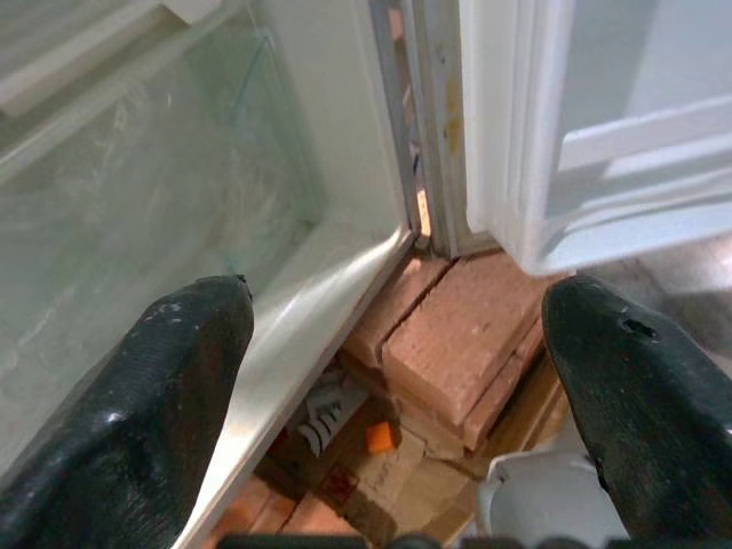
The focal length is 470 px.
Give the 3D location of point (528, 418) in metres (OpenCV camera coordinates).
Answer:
(0.188, 0.169, 0.539)

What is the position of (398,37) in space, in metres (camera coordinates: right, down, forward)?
(0.021, -0.164, 0.318)

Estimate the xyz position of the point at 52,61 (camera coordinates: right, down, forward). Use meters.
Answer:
(-0.170, -0.114, 0.248)

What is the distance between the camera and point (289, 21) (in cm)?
32.8

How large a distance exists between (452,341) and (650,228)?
0.196 m

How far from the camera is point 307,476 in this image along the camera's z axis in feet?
1.888

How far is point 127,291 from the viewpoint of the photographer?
13.54 inches

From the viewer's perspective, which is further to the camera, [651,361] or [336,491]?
[336,491]

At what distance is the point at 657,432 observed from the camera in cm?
6.5

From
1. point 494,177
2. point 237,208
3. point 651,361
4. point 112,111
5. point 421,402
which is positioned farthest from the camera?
point 421,402

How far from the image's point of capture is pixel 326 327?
426 mm

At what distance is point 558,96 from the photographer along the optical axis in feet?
0.783

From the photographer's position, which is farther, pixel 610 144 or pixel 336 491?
pixel 336 491

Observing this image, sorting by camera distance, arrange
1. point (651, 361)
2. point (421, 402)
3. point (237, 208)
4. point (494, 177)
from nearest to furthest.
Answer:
1. point (651, 361)
2. point (494, 177)
3. point (237, 208)
4. point (421, 402)

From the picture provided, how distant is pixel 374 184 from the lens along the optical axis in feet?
1.410

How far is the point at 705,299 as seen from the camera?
64.6 centimetres

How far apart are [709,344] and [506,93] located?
54.4 centimetres

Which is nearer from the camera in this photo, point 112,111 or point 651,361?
point 651,361

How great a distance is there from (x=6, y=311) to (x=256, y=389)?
0.190 meters

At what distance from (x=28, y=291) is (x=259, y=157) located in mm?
197

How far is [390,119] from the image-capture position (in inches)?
14.43

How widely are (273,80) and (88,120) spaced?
15.1 cm

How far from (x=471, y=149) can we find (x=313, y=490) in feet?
1.461
